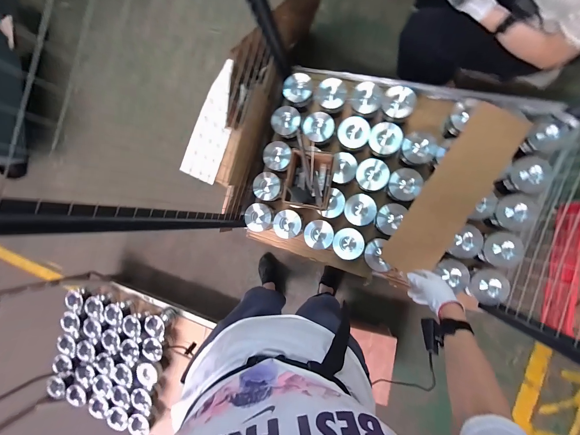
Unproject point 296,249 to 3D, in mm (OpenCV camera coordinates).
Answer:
(27, 135, 1056)

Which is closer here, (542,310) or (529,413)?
(542,310)

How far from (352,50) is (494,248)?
122.1cm

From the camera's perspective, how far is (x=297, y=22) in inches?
40.14

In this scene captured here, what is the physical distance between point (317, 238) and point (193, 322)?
832 millimetres

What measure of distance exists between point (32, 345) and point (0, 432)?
1.240 ft

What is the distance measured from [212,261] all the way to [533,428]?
1.652 m

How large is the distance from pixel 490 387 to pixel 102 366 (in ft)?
5.269

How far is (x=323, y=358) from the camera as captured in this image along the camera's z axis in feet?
1.337

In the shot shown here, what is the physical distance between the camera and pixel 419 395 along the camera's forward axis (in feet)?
3.083

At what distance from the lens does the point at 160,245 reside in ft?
4.765

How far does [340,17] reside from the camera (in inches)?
50.84

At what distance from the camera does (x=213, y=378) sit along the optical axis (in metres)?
0.388

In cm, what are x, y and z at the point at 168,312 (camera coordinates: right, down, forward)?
(-62.6, 49.0, 127.7)

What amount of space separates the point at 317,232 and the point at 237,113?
0.509m

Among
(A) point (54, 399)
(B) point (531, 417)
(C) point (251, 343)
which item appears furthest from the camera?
(A) point (54, 399)

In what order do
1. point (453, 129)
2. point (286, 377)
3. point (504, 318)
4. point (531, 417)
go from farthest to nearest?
point (531, 417)
point (453, 129)
point (504, 318)
point (286, 377)

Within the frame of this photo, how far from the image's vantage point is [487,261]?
0.811 metres

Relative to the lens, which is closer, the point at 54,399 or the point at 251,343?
the point at 251,343

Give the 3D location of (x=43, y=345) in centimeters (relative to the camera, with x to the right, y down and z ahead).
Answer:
(-137.8, 71.2, 138.1)

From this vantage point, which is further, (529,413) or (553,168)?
(529,413)

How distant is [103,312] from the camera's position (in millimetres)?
1260

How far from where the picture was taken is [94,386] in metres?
1.249
